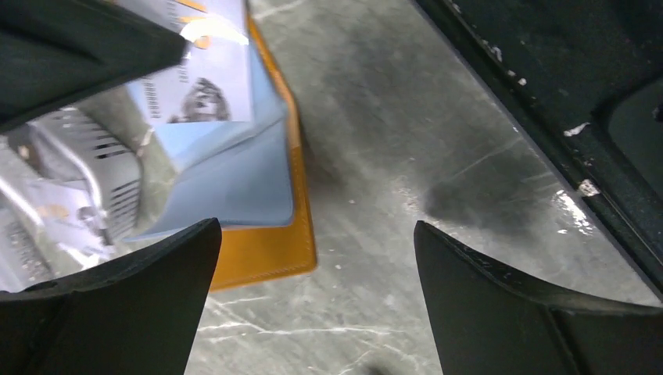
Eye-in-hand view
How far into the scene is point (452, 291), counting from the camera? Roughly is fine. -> about 10 centimetres
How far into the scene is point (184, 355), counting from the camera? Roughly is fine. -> about 11 centimetres
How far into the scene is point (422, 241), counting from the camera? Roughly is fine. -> about 14 centimetres
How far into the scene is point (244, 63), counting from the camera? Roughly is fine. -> about 17 centimetres
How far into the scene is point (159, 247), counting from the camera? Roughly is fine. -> about 11 centimetres
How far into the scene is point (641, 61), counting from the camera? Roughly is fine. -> about 11 centimetres
